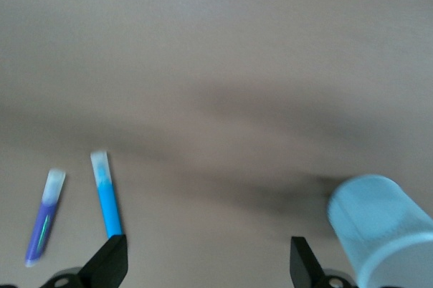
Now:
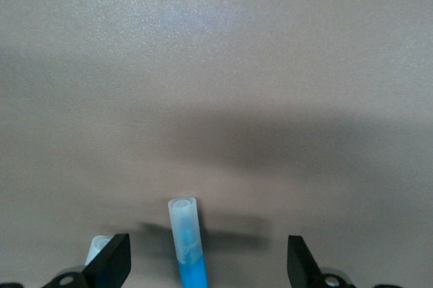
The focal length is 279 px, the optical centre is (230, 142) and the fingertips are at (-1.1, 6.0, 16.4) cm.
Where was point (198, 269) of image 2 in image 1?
[108, 190]
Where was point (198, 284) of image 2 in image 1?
[109, 200]
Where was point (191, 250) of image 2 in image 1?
[104, 180]
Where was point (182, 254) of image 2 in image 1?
[98, 182]
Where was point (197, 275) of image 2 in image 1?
[108, 194]
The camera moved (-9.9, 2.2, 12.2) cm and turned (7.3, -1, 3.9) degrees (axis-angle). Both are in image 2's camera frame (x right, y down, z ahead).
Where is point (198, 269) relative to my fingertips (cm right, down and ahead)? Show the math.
Match in image 1: (108, 190)
Lens distortion: small
With the camera's turn undone = (108, 190) rotated by (-7.3, 1, -3.9) degrees = (115, 235)
Parallax in x = 115 − 198 = -83 px
Pixels from centre = 115 − 230 = -115 px
Depth = (focal length × move right − pixels from centre × move ahead) ÷ parallax = (279 × (-9.9) − (-115) × 12.2) ÷ (-83) = (-2762.1 − (-1403)) ÷ (-83) = -1359.1 ÷ (-83) = 16.4 cm
Right of the camera = (x − centre x) × depth ÷ focal length = (198 − 230) × 16.4 ÷ 279 = -1.9 cm
Down from the camera = (y − centre y) × depth ÷ focal length = (269 − 142) × 16.4 ÷ 279 = 7.5 cm
Offset = (right, down, depth) − fingertips = (-1.9, 7.5, 16.4) − (-1.1, 6.0, 16.4) = (-0.8, 1.5, 0.0) cm
Between the fingers? maybe
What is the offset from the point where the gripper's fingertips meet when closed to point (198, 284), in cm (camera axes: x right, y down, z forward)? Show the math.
Match in image 1: (109, 200)
Lens distortion: small
With the camera's turn undone = (109, 200) rotated by (-7.3, 1, -3.9) degrees = (116, 246)
Parallax in x = 116 − 198 = -82 px
Pixels from centre = 116 − 230 = -114 px
Depth = (focal length × move right − pixels from centre × move ahead) ÷ parallax = (279 × (-9.9) − (-114) × 12.2) ÷ (-82) = (-2762.1 − (-1390.8)) ÷ (-82) = -1371.3 ÷ (-82) = 16.7 cm
Right of the camera = (x − centre x) × depth ÷ focal length = (198 − 230) × 16.7 ÷ 279 = -1.9 cm
Down from the camera = (y − centre y) × depth ÷ focal length = (284 − 142) × 16.7 ÷ 279 = 8.5 cm
Offset = (right, down, depth) − fingertips = (-1.9, 8.5, 16.7) − (-1.1, 6.0, 16.4) = (-0.8, 2.5, 0.3) cm
Between the fingers? no
